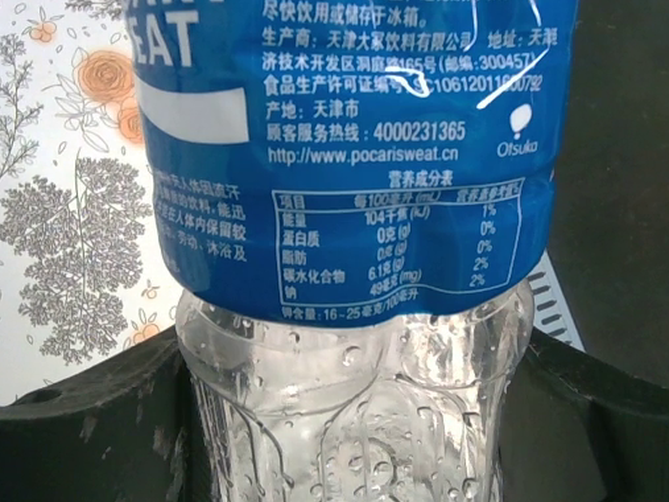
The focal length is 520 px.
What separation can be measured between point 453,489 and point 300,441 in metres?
0.026

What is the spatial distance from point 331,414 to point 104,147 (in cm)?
32.0

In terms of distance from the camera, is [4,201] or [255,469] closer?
[255,469]

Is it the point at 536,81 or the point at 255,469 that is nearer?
the point at 536,81

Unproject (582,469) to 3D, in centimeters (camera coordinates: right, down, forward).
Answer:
(3.4, 3.0, 7.0)

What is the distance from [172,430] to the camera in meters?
0.094

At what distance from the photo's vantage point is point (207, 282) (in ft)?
0.230

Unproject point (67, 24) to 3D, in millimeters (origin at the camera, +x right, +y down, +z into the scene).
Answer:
(-185, -158, 359)

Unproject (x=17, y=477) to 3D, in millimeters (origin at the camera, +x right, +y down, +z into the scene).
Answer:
(-34, 24, 57)

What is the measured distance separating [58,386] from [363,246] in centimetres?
5.8

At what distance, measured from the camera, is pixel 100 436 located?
0.069 metres

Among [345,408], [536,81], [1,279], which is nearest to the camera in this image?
[536,81]

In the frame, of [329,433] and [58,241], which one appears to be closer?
[329,433]

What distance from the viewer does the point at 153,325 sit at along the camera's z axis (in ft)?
1.080

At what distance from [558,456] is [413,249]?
0.043 meters

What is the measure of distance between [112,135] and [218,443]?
1.008 feet

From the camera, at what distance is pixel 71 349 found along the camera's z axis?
1.037ft

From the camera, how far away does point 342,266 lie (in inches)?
2.46

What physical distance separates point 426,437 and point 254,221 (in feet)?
0.150

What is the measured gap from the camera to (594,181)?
430 millimetres

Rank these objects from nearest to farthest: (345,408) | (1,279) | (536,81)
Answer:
(536,81), (345,408), (1,279)

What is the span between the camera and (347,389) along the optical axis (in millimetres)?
80

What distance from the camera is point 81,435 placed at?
6.5 centimetres
